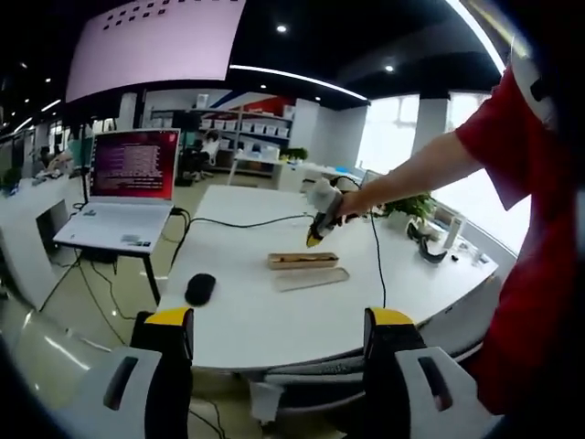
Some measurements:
Any idea how far the table located at column 265, row 240 is from the point at column 412, row 314 in feet? A rough figure will do. 2 ft
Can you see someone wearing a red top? Yes, a person in a red top is on the right, reaching over the table.
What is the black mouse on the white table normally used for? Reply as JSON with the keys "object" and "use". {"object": "computer mouse", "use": "moving the pointer and clicking on a computer"}
Can you tell how far the point at column 280, row 272 is from the camera in feet? A rough figure will do. 2 ft
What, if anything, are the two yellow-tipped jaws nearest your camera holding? They are not holding anything.
I'm trying to figure out if the point at column 282, row 123 or the table located at column 265, row 240 is closer to the camera. Which? the table located at column 265, row 240
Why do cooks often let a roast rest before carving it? Resting helps the meat hold on to its juices when it is cut.
